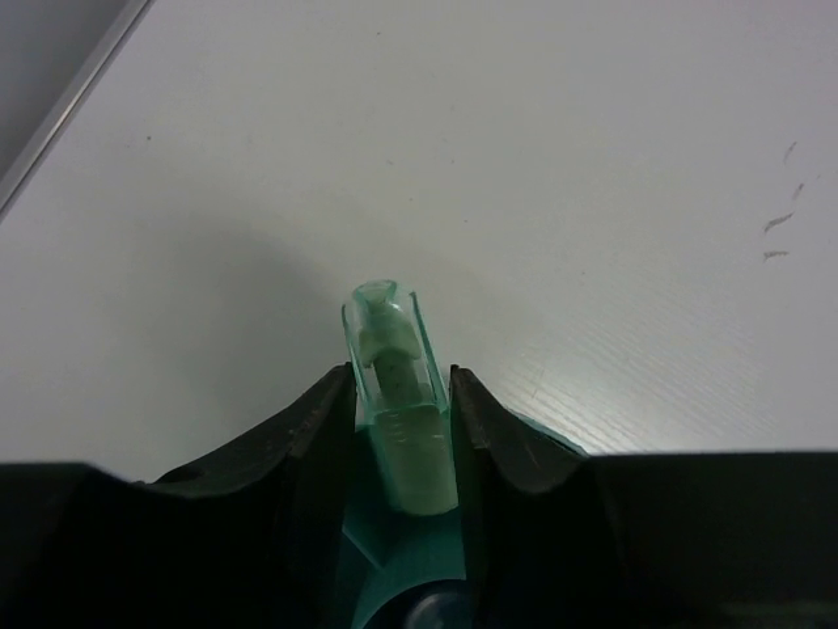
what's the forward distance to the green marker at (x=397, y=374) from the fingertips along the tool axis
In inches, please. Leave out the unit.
0.4
